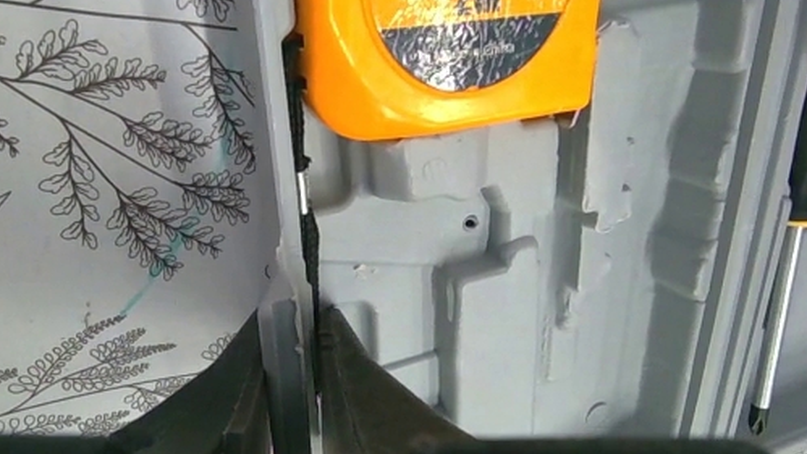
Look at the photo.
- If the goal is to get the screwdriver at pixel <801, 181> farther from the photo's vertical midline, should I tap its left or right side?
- left
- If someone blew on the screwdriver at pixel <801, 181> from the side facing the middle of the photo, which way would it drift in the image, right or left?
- right
